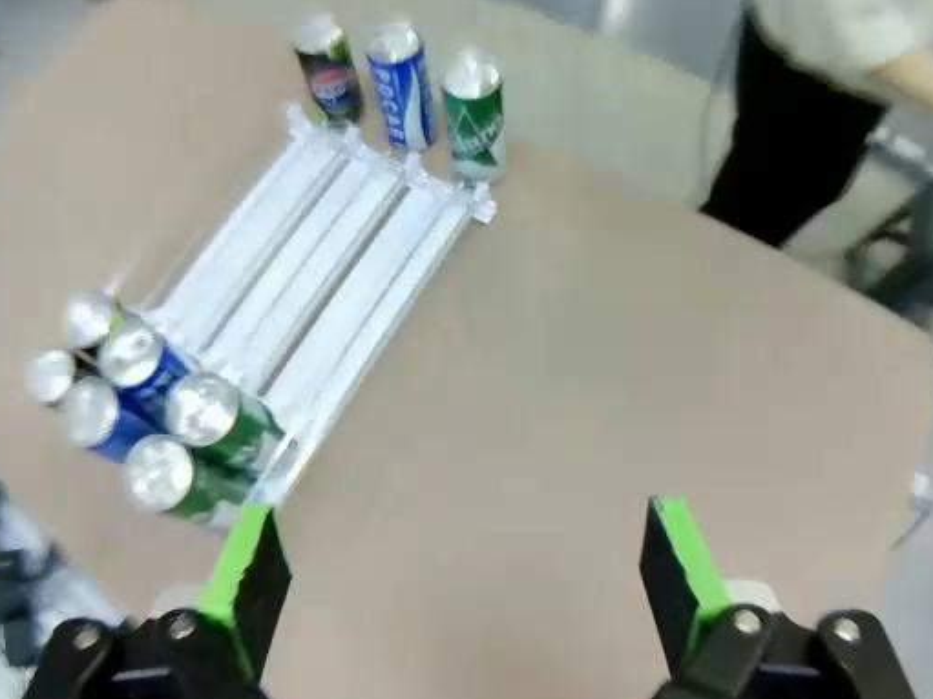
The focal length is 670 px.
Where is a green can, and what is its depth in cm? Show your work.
Pixel: (473, 110)
Edge pixels: (446, 118), (502, 114)
Span in pixels = √((502 − 446)² + (118 − 114)²) = 56 px
Physical span ≈ 4.8 cm
Distance = focal length × physical span / span in pixels = 670 × 4.8 / 56 = 57.4 cm
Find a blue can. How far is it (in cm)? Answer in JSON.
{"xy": [397, 59], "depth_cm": 53.9}
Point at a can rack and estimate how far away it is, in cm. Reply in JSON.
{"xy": [304, 283], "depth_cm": 59.9}
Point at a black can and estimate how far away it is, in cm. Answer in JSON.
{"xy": [324, 50], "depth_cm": 57.7}
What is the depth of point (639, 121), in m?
1.77
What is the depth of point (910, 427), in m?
0.51
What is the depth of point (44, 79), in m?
0.78
